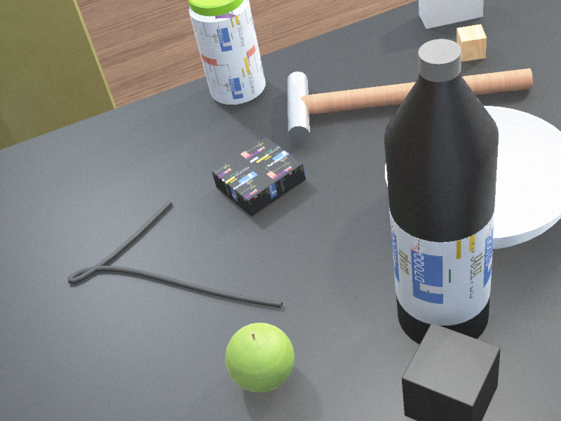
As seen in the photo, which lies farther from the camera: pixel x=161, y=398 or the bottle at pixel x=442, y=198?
pixel x=161, y=398

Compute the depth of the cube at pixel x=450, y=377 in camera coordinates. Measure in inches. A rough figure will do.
~27 in

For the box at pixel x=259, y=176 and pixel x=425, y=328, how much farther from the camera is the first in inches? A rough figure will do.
~7 in

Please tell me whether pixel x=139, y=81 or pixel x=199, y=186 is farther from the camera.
pixel x=139, y=81

